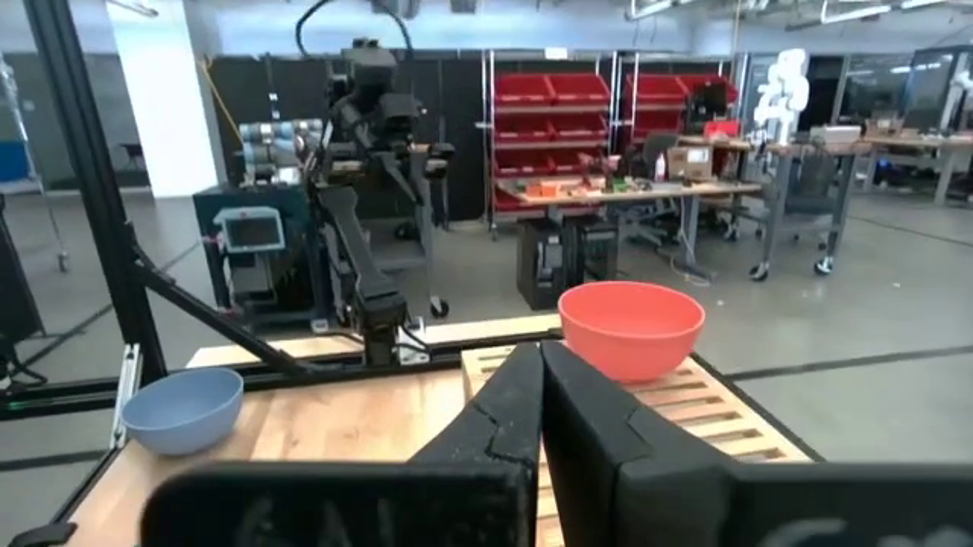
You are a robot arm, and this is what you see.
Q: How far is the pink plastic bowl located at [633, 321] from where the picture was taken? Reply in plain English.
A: Seen from the camera, the pink plastic bowl located at [633, 321] lies at a depth of 57.6 centimeters.
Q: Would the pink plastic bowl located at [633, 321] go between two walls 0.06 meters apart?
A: no
